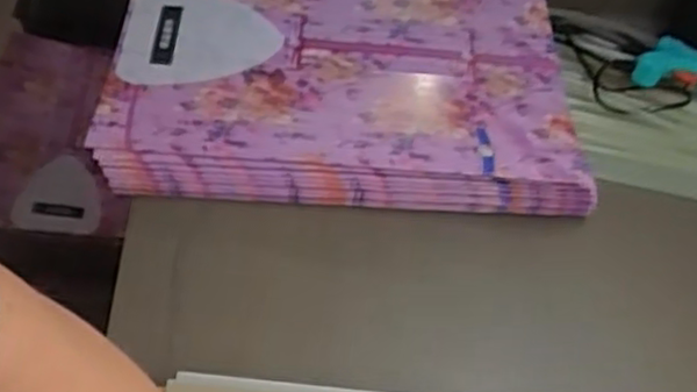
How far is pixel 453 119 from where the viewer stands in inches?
26.88

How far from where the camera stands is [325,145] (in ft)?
2.109

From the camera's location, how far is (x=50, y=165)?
124.3 centimetres

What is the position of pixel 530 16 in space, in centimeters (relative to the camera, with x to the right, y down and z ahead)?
(17.4, -17.1, 77.5)

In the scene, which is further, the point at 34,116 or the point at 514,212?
the point at 34,116

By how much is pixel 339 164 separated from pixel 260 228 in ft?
0.263

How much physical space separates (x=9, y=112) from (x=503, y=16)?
913 millimetres

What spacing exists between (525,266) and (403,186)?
0.113 metres

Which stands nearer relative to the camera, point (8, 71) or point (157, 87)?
point (157, 87)

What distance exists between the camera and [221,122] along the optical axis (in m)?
0.652

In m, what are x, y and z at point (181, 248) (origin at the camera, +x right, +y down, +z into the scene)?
(-0.124, 0.039, 0.597)

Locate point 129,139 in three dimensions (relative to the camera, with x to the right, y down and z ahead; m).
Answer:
(-0.173, -0.045, 0.634)

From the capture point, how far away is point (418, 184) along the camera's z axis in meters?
0.644

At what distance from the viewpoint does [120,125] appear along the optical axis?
648 millimetres

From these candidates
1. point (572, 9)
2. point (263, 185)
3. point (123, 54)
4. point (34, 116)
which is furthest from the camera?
point (34, 116)

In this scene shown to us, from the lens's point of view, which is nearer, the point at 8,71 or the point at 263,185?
the point at 263,185

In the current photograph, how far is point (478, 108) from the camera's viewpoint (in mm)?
694

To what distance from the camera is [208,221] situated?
0.623 metres

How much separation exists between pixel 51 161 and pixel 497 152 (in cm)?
83.6

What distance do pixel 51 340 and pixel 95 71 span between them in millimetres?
1194

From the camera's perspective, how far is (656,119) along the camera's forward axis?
30.32 inches

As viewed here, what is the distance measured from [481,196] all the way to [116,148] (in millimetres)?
292

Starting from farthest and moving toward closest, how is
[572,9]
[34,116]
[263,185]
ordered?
1. [34,116]
2. [572,9]
3. [263,185]
